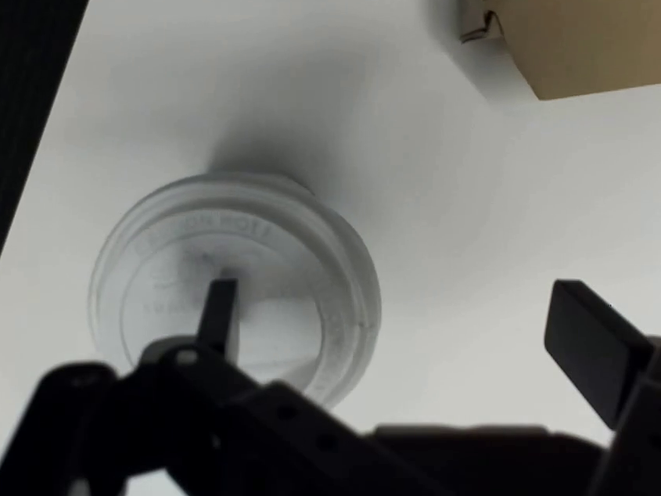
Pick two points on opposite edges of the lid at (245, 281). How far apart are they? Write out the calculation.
Actual size ≈ 8.9 cm
Opposite edges: (98, 253), (379, 307)
Apparent size = √((379 − 98)² + (307 − 253)²) = 286 px
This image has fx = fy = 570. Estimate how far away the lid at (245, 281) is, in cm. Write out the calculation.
Depth = focal length × actual size ÷ apparent size = 570 × 8.9 ÷ 286 = 17.7 cm
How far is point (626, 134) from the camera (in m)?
0.275
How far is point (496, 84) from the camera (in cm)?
27.2
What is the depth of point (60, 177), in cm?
29.0
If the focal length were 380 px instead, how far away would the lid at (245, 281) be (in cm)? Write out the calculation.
Depth = focal length × actual size ÷ apparent size = 380 × 8.9 ÷ 286 = 11.8 cm
